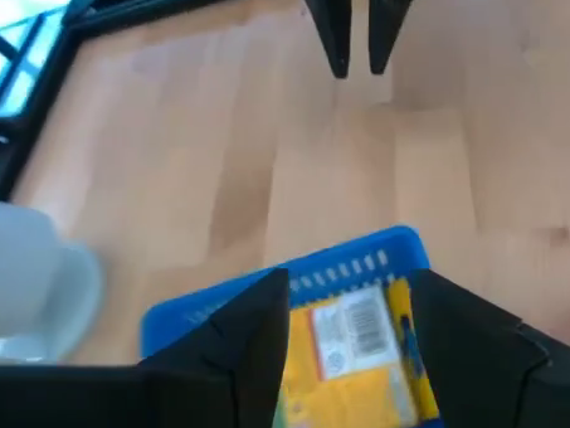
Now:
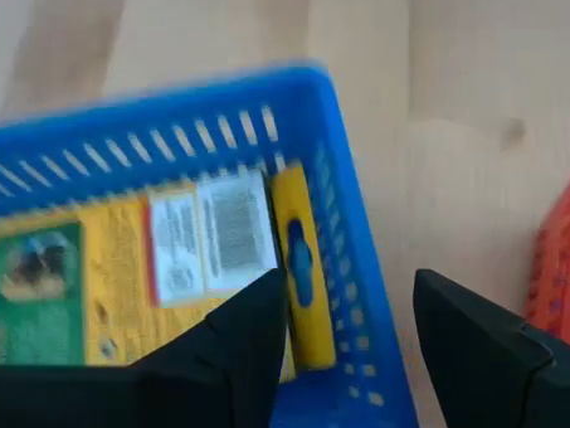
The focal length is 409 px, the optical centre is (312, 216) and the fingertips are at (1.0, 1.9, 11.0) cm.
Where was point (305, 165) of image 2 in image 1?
[406, 280]
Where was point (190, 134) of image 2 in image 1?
[334, 270]
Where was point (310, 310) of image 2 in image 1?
[421, 378]
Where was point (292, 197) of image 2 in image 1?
[401, 300]
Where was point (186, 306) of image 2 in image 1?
[340, 379]
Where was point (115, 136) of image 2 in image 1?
[291, 277]
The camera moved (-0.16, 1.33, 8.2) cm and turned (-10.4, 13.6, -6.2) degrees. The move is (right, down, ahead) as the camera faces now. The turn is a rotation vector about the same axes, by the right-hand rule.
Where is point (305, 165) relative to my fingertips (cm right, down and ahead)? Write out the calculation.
In image 1: (406, 280)
Lens distortion: small
Corrected for the turn = (406, 280) rotated by (10.4, -13.6, 6.2) degrees = (303, 209)
Parallax in y = 209 - 165 = 44 px
Pixels from centre = 209 - 216 = -7 px
Depth = (focal length · move down - pixels from centre · move ahead) / parallax = (409 · 1.33 - (-7) · 8.2) / 44 = (543.97 - (-57.4)) / 44 = 601.37 / 44 = 13.7 cm
Right of the camera = (x - centre x) · depth / focal length = (305 - 312) · 13.7 / 409 = -0.2 cm
Down from the camera = (y - centre y) · depth / focal length = (165 - 216) · 13.7 / 409 = -1.7 cm
Offset = (right, down, depth) - fingertips = (-0.2, -1.7, 13.7) - (1.0, 1.9, 11.0) = (-1.2, -3.6, 2.7) cm
If I closed now, would that point be between the fingertips? no
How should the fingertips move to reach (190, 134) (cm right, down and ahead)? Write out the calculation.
In image 1: (334, 270)
Lens distortion: small
Corrected for the turn = (334, 270) rotated by (10.4, -13.6, 6.2) degrees = (234, 192)
Parallax in y = 192 - 134 = 58 px
Pixels from centre = 192 - 216 = -24 px
Depth = (focal length · move down - pixels from centre · move ahead) / parallax = (409 · 1.33 - (-24) · 8.2) / 58 = (543.97 - (-196.8)) / 58 = 740.77 / 58 = 12.8 cm
Right of the camera = (x - centre x) · depth / focal length = (190 - 312) · 12.8 / 409 = -3.8 cm
Down from the camera = (y - centre y) · depth / focal length = (134 - 216) · 12.8 / 409 = -2.6 cm
Offset = (right, down, depth) - fingertips = (-3.8, -2.6, 12.8) - (1.0, 1.9, 11.0) = (-4.8, -4.5, 1.8) cm
If I closed now, would that point be between the fingertips? no
